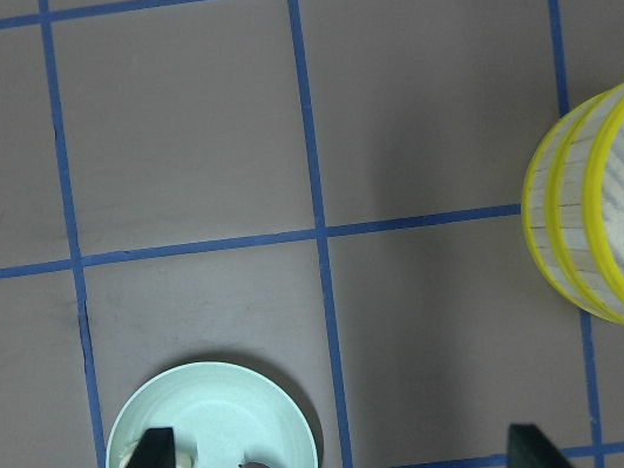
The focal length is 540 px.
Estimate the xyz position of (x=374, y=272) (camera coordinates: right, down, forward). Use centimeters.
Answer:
(6.1, 3.8, 52.6)

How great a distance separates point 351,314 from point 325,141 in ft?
0.558

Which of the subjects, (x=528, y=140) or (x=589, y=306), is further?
(x=528, y=140)

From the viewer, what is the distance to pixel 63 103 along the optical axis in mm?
528

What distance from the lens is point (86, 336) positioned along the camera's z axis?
0.531m

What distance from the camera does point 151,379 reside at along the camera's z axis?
1.655ft

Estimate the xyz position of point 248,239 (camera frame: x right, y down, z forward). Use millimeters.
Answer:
(-62, 6, 527)

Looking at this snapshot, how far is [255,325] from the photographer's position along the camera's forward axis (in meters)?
0.529

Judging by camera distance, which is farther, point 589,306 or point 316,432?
point 316,432

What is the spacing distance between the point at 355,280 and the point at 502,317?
14.5cm

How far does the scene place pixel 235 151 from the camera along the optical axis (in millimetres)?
526

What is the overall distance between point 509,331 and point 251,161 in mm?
298

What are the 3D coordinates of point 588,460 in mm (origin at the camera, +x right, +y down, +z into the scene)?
(267, 219, 526)

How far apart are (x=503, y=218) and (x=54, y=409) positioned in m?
0.480

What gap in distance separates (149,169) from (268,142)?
11.9 cm

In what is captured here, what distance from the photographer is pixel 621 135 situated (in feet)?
1.401

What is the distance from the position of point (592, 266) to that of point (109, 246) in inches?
16.84

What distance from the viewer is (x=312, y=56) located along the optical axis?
1.720 ft

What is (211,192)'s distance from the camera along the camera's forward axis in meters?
0.527

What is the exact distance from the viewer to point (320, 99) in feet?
1.721
